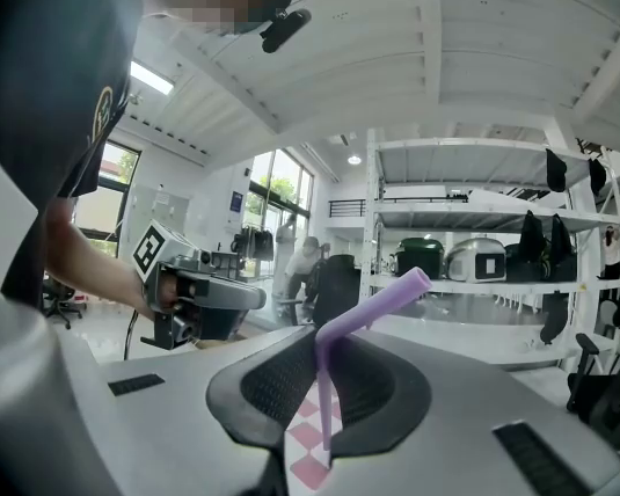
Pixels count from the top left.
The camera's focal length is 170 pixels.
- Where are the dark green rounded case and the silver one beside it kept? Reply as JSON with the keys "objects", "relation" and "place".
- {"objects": ["dark green rounded case", "silver rounded case"], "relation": "on", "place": "white shelf rack"}
- How far into the scene is pixel (437, 189), counting from the camera?
- 5.1 m
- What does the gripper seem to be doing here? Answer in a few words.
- Holding a bent purple tube
- Is pixel (435, 176) further away from the camera than pixel (328, 126)?
- no
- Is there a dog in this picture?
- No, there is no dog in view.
- Please report the distance between the lens and the metal shelf rack at pixel (482, 220).
- 0.9 m
